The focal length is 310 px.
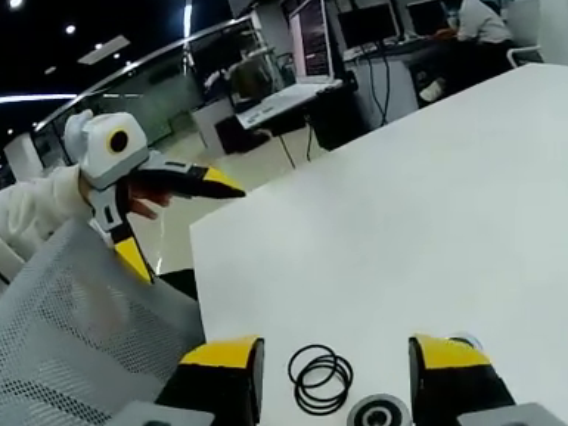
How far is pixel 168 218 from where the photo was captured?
283.8 centimetres

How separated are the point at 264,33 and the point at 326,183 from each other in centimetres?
470.7

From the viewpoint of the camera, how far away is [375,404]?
0.17m

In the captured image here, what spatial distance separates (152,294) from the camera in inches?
13.36

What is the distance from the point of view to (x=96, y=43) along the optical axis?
375.1 cm

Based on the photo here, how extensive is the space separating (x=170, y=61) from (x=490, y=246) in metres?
5.39

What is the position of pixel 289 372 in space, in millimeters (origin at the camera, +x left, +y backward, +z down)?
(-1, -245, 137)

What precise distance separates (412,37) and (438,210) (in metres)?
2.73

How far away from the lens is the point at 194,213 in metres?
2.75

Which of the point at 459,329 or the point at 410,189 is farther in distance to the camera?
the point at 410,189

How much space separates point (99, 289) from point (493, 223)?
1.381 ft

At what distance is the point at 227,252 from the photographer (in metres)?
0.46

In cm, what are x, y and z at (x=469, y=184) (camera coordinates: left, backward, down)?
(-24.2, -35.6, -3.4)

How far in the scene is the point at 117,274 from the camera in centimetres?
31.1

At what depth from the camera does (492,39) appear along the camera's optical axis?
4.597 feet

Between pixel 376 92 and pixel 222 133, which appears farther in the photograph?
pixel 222 133

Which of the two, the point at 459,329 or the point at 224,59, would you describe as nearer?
the point at 459,329
